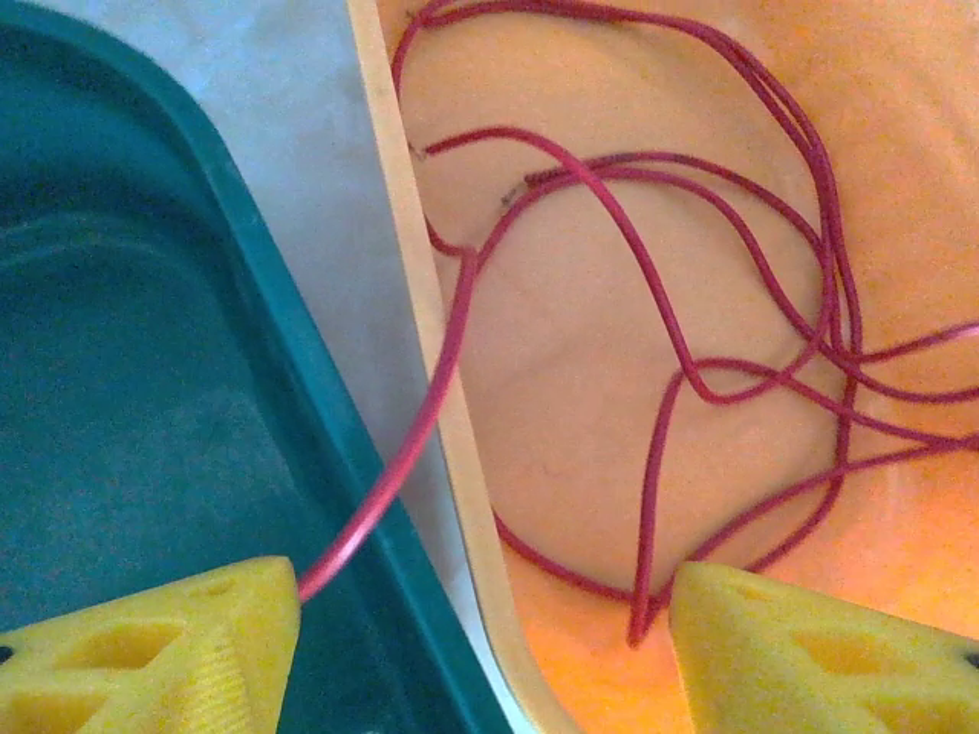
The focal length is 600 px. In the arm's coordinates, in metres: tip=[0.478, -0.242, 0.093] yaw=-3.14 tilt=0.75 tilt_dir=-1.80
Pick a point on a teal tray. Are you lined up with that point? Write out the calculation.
Teal tray: pixel (139, 384)
Where the gripper would land, going straight down: (478, 589)
Error right in the picture: about -0.077 m
Error up in the picture: about 0.046 m
Picture right, in the arm's axes = (cos(yaw), sin(yaw)) = (cos(-3.14), sin(-3.14)) = (-1.000, -0.002)
Picture up, in the arm's axes = (-sin(yaw), cos(yaw)) = (0.002, -1.000)
Move = error right * picture right + error up * picture up = -0.077 * (-1.000, -0.002) + 0.046 * (0.002, -1.000) = (0.077, -0.046) m
Target = tip + move = (0.478, -0.242) + (0.077, -0.046) = (0.555, -0.288) m
Length of the move = sqrt(0.077^2 + (-0.046)^2) = 0.090 m
Lined up (within 0.02 m)? 0.090 >= 0.02, so no
